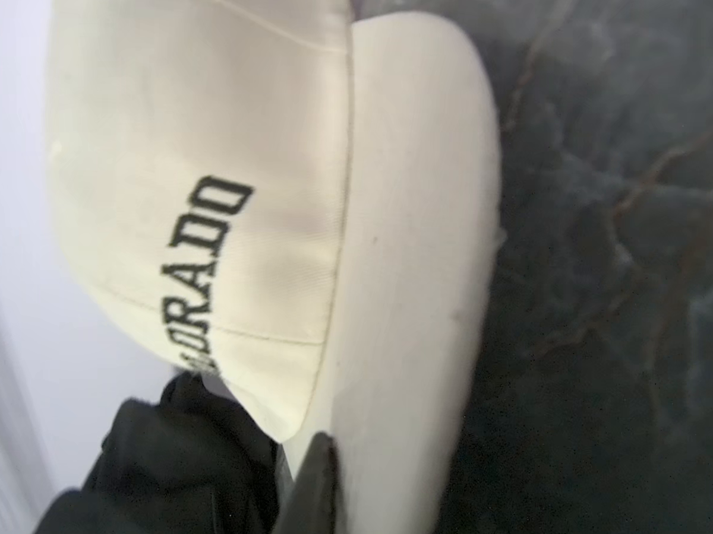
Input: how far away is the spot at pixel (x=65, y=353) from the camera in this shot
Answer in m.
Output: 0.261 meters.
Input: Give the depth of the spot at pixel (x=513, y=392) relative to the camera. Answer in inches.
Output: 3.1 inches.
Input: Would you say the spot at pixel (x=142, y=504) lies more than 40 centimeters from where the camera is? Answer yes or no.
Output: No.
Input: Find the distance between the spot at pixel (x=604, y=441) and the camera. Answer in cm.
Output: 6.3 centimeters.
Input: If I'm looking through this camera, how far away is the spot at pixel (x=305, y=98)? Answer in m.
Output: 0.104 meters.
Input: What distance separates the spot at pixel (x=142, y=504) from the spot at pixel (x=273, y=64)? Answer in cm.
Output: 19.6 centimeters.
